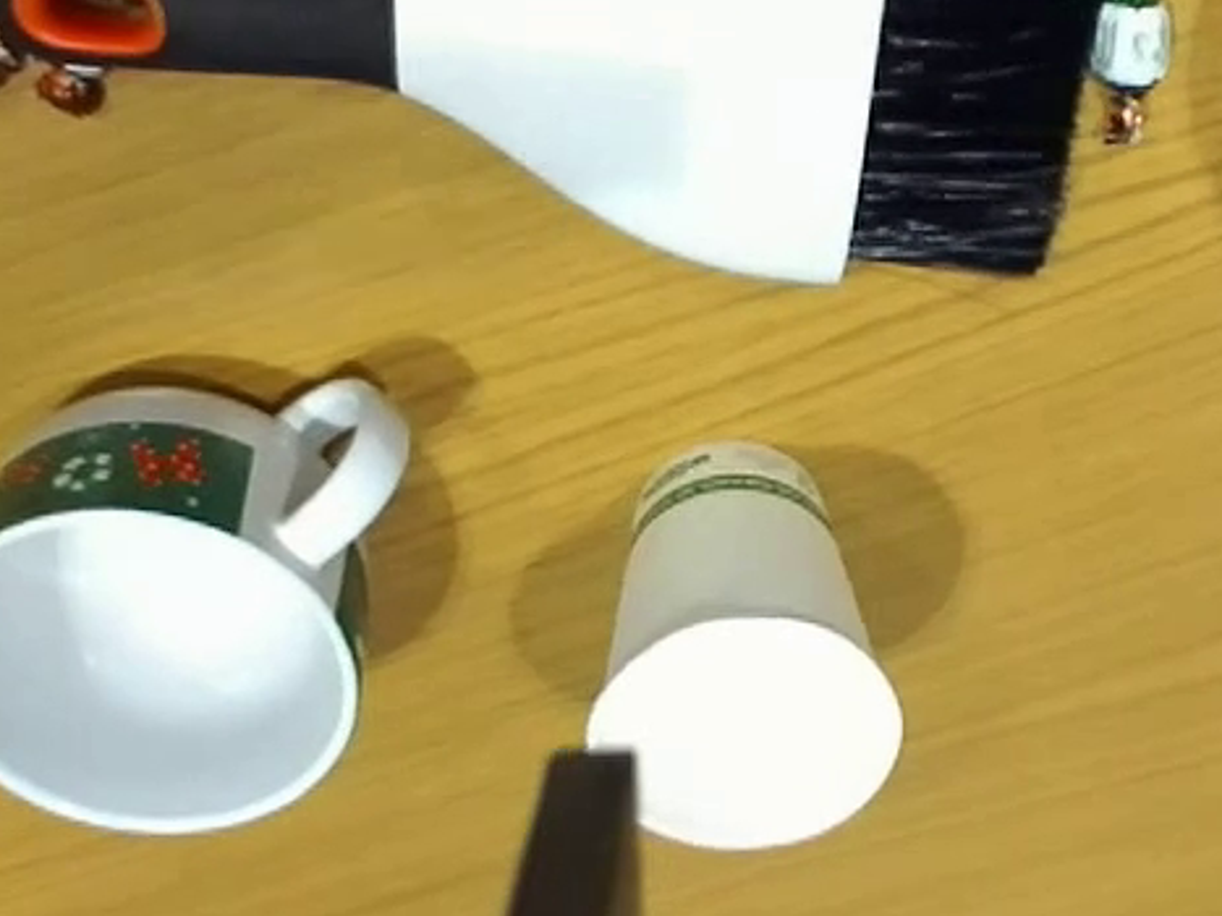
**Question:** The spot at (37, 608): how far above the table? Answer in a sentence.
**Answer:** Its height is 35 mm.

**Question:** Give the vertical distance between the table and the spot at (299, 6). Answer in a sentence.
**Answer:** Its height is 37 mm.

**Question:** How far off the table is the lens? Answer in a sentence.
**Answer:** The camera is at 511 mm.

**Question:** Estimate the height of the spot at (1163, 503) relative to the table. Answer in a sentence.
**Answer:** It's 0 mm up.

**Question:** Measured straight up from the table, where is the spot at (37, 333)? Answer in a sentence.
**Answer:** It's 0 mm up.

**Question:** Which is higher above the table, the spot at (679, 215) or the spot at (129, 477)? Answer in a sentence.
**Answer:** It's the spot at (129, 477).

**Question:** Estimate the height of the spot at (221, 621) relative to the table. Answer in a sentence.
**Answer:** It's 19 mm up.

